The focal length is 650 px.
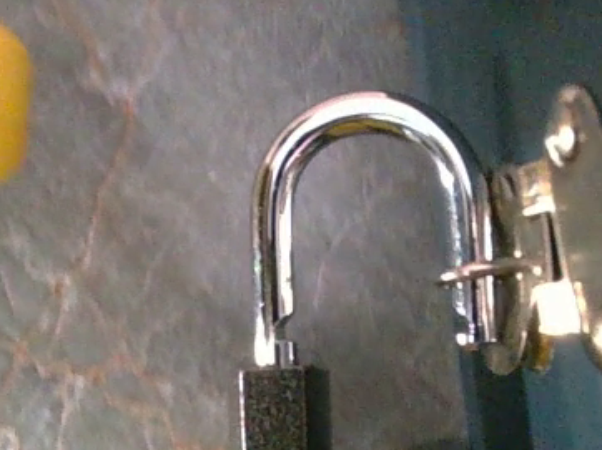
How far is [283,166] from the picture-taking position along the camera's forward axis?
2.96 inches

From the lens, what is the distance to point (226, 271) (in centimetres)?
11.4

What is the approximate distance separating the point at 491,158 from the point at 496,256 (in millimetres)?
16

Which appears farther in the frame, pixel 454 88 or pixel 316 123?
pixel 454 88

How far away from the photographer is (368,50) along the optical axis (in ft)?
0.40

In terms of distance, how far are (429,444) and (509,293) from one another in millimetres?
48

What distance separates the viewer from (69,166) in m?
0.12

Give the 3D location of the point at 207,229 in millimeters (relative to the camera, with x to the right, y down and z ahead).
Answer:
(-17, 1, 116)

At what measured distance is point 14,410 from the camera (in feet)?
0.36

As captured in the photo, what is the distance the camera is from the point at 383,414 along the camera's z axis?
109 millimetres

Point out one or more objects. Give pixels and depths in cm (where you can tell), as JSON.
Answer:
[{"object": "padlock", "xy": [285, 447], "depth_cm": 6.9}, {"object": "blue tin", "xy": [559, 73]}, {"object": "silvery shackle", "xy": [370, 123], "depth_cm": 7.4}]

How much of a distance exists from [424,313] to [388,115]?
5.0 cm

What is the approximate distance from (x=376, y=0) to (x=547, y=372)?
0.266 feet

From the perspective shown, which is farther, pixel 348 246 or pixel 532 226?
pixel 348 246

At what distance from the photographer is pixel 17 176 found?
0.12 meters

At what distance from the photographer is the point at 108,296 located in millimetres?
113

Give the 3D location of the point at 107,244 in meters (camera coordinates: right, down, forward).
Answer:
(-0.034, 0.004, 0.115)

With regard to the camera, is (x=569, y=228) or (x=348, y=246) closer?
(x=569, y=228)
